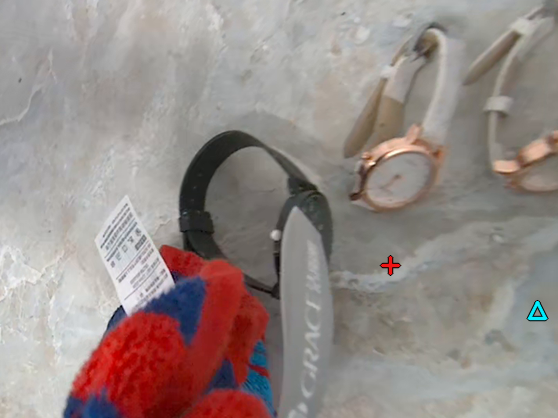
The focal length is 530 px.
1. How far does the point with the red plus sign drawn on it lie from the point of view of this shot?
9.4 in.
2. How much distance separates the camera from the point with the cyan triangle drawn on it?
8.7 in.
